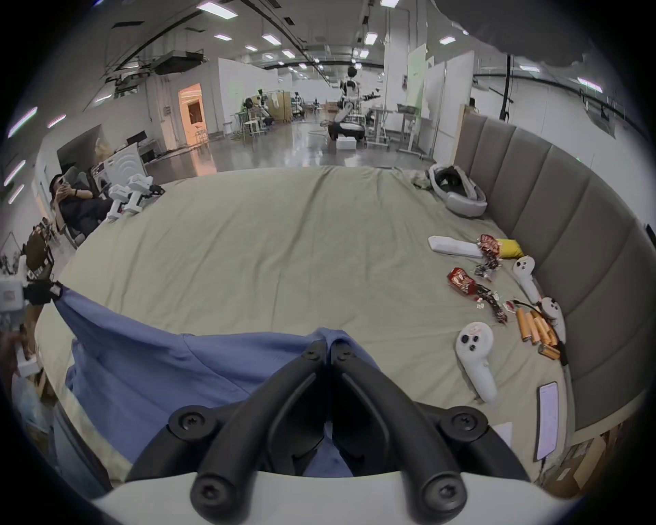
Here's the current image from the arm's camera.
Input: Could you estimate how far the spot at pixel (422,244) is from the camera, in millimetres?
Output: 424 mm
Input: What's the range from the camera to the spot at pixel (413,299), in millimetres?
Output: 323 mm
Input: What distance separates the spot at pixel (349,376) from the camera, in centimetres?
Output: 7.4 cm
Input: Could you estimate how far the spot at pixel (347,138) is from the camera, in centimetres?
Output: 281.9 cm
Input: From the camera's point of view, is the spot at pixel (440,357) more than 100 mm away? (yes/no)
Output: yes
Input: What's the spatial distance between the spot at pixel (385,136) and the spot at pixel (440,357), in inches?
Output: 173.7 in
